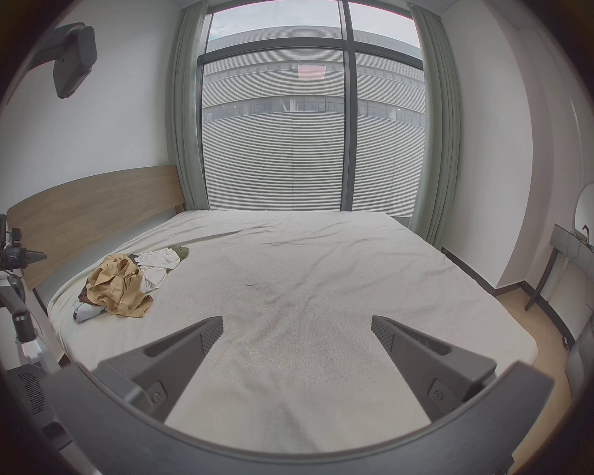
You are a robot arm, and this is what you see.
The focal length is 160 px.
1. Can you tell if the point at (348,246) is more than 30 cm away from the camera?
Yes.
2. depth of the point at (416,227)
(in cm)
Around 129.3 cm.
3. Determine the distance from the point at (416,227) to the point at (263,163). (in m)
Around 1.559 m.
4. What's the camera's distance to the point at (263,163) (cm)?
Around 139.7 cm.
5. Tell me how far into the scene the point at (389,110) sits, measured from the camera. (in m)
Around 1.068 m.
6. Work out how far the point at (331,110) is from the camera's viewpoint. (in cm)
Around 119.4 cm.
